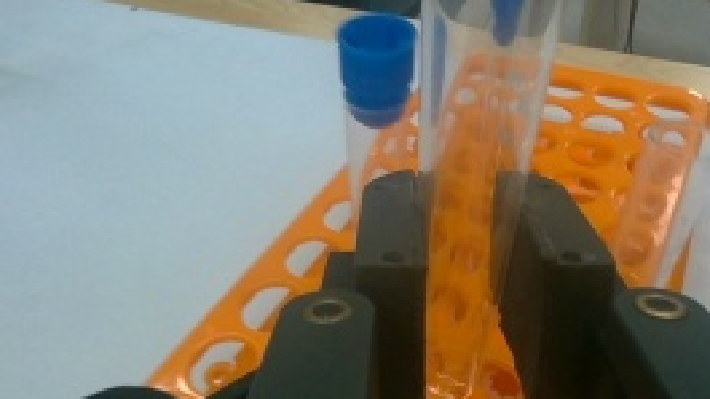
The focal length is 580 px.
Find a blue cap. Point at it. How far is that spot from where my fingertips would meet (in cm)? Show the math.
Where the fingertips would meet: at (463, 261), depth ≈ 11.2 cm
Blue cap: at (376, 33), depth ≈ 11.9 cm
Forward = object depth - fingertip depth = 11.9 - 11.2 = 0.7 cm
Right of the fingertips ≈ -1.7 cm
Down from the fingertips ≈ -4.6 cm
Distance = √(forward² + right² + down²) = √(0.7² + (-1.7)² + (-4.6)²) = 5.0 cm
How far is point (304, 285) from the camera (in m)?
0.178
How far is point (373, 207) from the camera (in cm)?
9.2
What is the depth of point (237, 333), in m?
0.165
